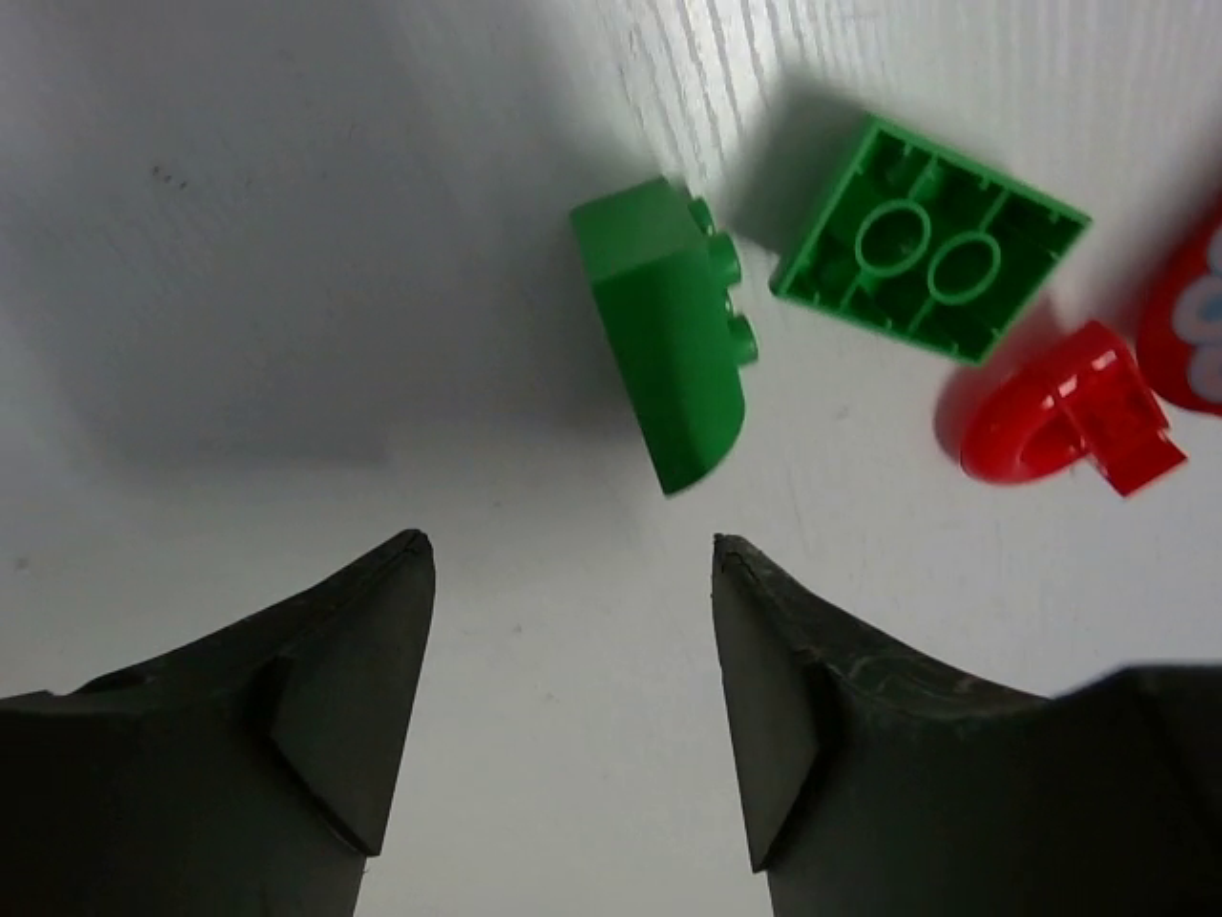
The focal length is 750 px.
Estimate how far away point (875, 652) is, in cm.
8.6
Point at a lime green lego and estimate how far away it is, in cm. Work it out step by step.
Position in the image: (927, 247)
Edges: (891, 332), (973, 162)
Size in pixels = √((973 − 891)² + (332 − 162)²) = 189 px
Real size ≈ 3.3 cm
Distance = focal length × real size ÷ size in pixels = 750 × 3.3 ÷ 189 = 13.1 cm
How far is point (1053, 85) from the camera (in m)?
0.14
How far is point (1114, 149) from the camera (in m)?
0.15
